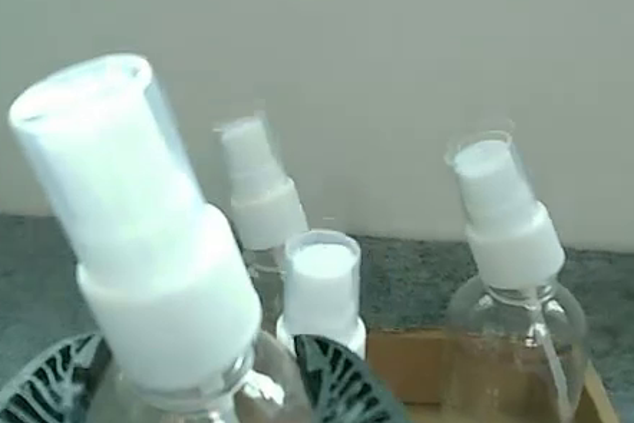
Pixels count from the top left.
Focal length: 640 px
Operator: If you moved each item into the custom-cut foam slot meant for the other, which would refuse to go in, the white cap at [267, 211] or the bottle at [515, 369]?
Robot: The bottle.
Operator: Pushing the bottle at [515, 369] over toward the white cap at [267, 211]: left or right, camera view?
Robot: Left.
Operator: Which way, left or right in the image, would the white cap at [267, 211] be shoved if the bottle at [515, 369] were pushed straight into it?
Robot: Left.
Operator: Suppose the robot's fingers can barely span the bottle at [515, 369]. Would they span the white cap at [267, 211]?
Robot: Yes.
